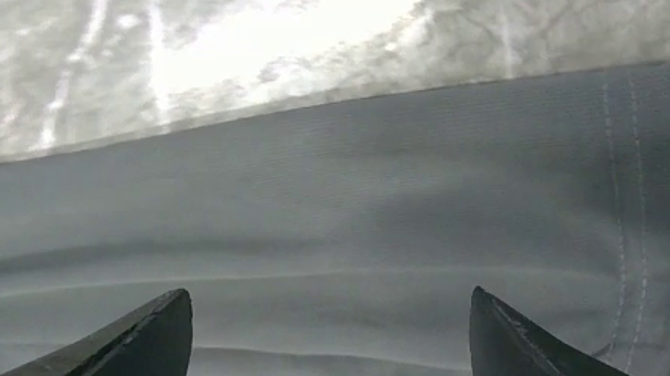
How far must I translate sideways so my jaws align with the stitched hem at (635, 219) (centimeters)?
9.0 cm right
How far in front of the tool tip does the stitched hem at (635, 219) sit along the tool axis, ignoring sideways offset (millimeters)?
35 mm
